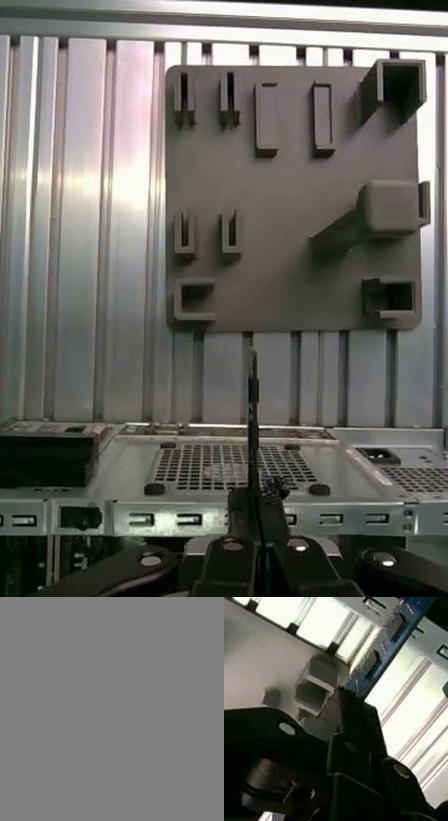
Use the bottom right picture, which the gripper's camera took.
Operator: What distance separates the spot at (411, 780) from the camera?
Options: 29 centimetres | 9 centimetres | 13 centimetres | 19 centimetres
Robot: 13 centimetres
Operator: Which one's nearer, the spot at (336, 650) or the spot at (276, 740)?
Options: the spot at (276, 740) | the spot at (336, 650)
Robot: the spot at (276, 740)
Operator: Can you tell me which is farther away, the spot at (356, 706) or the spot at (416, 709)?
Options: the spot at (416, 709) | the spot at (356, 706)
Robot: the spot at (416, 709)
